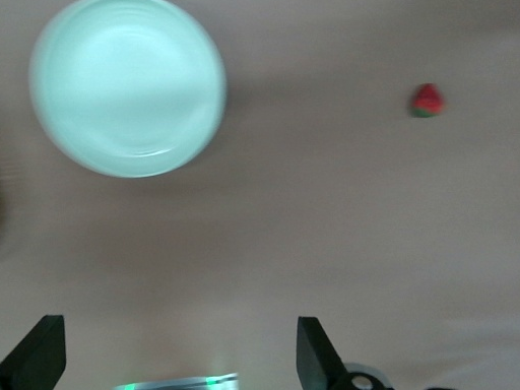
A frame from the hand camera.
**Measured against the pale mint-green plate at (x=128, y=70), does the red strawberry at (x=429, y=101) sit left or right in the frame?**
Right.

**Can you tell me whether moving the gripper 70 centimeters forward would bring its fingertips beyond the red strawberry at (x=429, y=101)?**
Yes.

